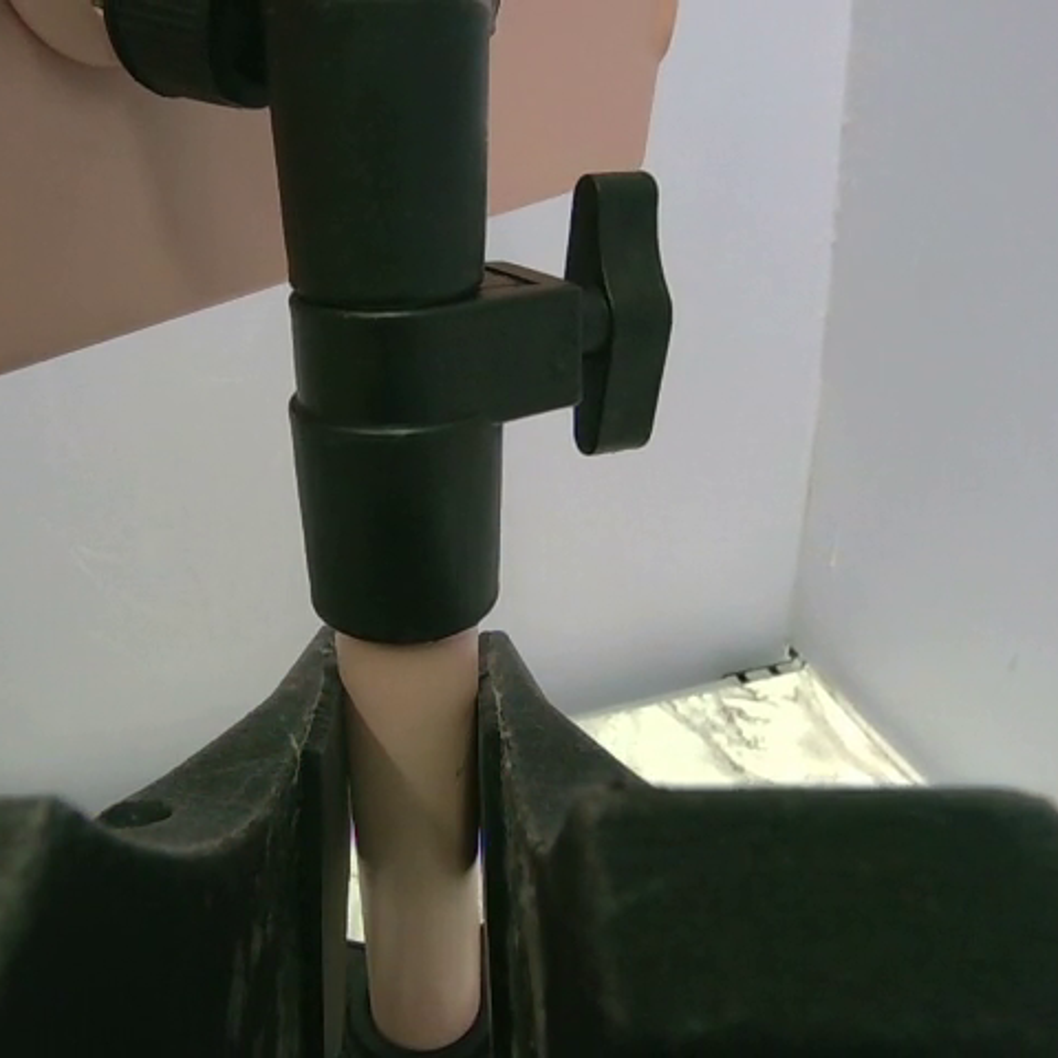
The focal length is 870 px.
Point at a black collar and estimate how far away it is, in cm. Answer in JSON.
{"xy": [391, 419], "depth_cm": 9.2}
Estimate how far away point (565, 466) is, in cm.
63.6
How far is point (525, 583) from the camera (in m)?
0.68
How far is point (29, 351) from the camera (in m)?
0.12
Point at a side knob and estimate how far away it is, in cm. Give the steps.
Pixel: (622, 314)
Edges: (610, 173), (628, 448)
Apparent size = sqrt((628 - 610)^2 + (448 - 173)^2) = 276 px
Physical size ≈ 3.7 cm
Distance from the camera = focal length * physical size / apparent size = 870 * 3.7 / 276 = 11.7 cm
